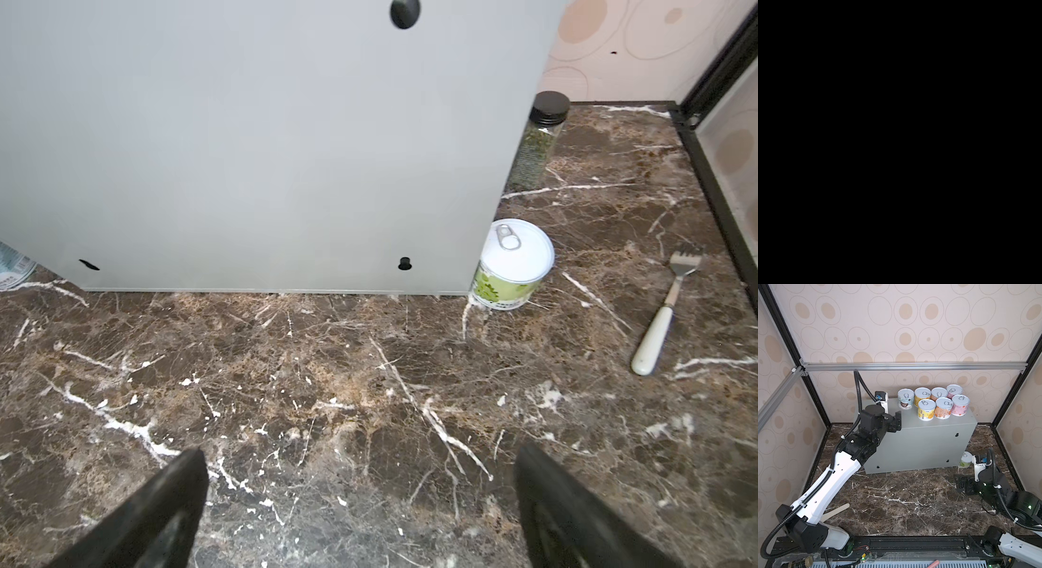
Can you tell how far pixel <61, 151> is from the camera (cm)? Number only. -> 22.5
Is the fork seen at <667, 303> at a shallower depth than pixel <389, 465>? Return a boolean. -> False
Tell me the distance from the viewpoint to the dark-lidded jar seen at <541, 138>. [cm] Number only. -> 39.0
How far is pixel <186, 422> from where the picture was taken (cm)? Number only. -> 34.0
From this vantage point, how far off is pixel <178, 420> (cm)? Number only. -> 34.2
